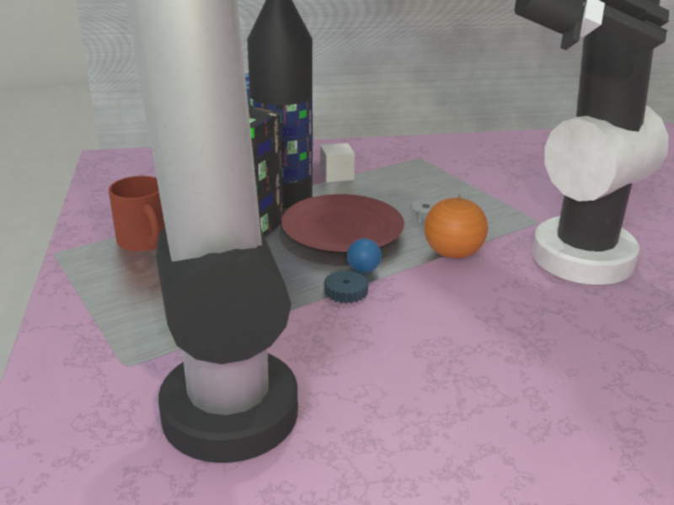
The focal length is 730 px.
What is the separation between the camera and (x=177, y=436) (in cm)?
63.5

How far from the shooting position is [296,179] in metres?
1.045

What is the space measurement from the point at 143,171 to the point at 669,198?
0.818 meters

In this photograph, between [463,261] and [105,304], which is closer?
[105,304]

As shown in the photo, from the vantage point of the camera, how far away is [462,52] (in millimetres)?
1506

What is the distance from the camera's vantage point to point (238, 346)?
58.7cm

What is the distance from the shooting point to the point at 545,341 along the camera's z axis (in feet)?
2.615

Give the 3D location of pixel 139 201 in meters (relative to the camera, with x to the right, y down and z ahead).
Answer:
(-0.247, -0.064, 0.914)

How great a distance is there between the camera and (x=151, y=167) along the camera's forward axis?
1.179 metres

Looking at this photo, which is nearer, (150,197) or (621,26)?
(621,26)

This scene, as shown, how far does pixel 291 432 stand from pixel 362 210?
0.440 metres

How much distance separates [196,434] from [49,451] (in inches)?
5.46

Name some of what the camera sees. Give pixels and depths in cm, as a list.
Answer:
- mug [136, 213]: 92.1 cm
- plate [342, 221]: 102.0 cm
- gear [345, 286]: 85.8 cm
- ball [364, 256]: 88.4 cm

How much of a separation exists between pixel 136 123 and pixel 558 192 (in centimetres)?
83.6

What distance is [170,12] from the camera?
0.464 m

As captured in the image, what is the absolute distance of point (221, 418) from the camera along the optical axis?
25.03 inches

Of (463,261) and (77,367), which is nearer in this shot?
(77,367)

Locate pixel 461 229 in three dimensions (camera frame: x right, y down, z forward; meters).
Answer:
(0.153, -0.028, 0.899)
